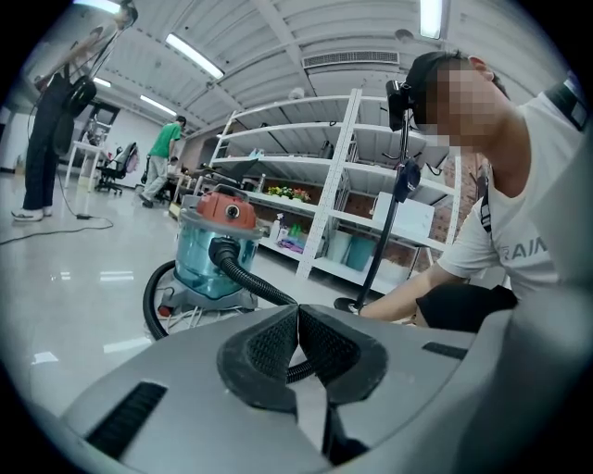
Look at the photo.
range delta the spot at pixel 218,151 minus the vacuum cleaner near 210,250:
1.5 metres
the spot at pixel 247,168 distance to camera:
1.3 metres
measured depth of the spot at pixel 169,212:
1.7 metres
